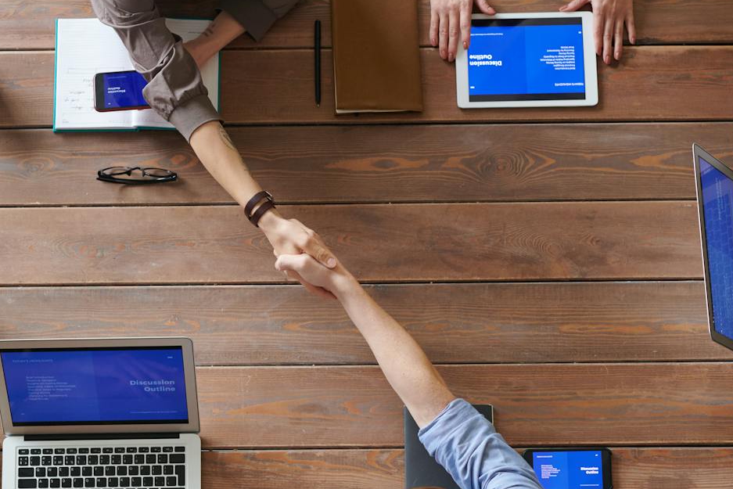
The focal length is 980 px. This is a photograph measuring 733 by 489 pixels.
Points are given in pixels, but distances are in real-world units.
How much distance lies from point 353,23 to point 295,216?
0.42 m

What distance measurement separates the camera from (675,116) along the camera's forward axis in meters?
2.02

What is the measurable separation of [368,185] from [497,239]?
0.27 metres

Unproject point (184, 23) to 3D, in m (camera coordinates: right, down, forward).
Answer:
(-0.37, -0.45, 2.01)

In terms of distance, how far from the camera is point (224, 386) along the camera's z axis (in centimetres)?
182

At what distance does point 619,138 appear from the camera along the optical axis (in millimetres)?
2001

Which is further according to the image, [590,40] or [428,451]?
[590,40]

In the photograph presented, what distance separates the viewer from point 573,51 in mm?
2039

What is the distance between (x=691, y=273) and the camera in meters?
1.93

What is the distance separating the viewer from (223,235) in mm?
1901

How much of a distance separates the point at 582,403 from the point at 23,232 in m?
1.13

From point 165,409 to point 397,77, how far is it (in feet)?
2.64

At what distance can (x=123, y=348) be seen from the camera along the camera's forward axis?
1.59m

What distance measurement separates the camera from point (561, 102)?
2011 millimetres

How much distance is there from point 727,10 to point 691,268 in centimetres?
56

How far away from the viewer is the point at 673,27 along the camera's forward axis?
6.81 ft

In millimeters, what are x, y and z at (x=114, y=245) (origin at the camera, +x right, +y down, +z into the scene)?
(-493, 2, 1882)

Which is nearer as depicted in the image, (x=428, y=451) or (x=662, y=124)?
(x=428, y=451)

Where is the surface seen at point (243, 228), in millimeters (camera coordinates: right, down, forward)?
(-241, -31, 1904)

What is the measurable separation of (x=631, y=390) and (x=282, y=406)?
0.66m
